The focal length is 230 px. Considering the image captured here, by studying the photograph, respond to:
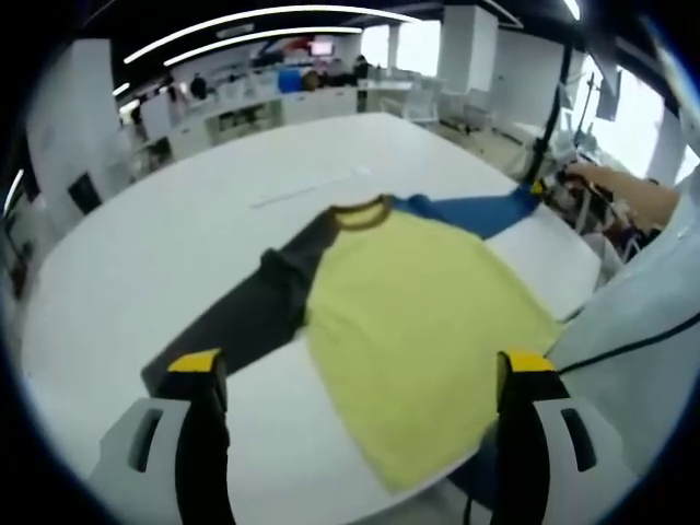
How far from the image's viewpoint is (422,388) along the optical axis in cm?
23.5

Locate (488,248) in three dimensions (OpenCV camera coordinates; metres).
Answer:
(0.237, -0.014, 0.382)

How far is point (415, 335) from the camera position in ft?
0.934

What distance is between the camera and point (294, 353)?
0.264 meters

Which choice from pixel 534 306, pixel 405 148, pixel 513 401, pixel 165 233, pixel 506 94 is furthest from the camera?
pixel 506 94

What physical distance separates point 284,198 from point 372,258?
25.9 cm

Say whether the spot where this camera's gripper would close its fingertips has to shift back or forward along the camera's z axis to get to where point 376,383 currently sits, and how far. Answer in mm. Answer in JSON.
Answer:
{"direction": "forward", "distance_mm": 117}

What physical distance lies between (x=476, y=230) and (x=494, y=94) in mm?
4943

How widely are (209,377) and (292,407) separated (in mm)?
190

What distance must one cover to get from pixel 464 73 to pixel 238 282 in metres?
4.374

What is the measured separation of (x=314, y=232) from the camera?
1.297ft

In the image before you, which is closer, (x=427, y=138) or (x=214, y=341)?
(x=214, y=341)

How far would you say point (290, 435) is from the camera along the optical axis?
193 mm

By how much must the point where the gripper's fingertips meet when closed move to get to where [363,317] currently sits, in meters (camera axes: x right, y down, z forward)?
(0.008, 0.031, 0.177)

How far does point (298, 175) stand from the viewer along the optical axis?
1.852 feet

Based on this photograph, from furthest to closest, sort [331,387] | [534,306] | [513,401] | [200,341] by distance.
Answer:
[534,306] > [200,341] > [331,387] > [513,401]

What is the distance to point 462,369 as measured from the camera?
0.249 meters

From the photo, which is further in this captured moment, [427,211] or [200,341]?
[427,211]

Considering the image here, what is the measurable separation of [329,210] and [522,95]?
4920 millimetres

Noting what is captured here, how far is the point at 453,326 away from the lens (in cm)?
29.2

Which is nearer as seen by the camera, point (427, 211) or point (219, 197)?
point (427, 211)

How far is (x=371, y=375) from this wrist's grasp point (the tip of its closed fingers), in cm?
15.3

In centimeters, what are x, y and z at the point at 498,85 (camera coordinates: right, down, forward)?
(276.5, -339.4, 305.8)

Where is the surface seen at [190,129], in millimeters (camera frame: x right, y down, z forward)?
(-1557, -1168, 1480)

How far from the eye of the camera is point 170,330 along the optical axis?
0.858ft

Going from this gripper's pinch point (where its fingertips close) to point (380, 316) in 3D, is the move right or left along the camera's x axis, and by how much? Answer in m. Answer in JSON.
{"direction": "right", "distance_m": 0.030}

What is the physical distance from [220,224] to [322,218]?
230mm
